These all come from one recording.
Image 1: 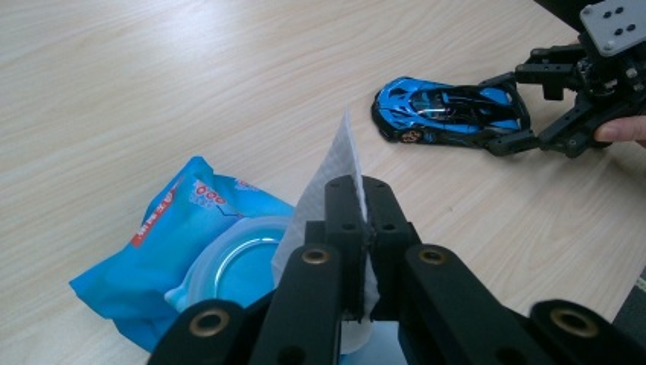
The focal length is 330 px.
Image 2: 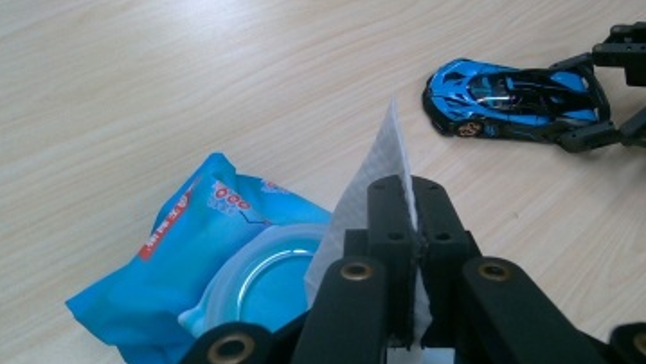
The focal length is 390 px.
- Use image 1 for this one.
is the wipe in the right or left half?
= left
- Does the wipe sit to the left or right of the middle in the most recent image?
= left
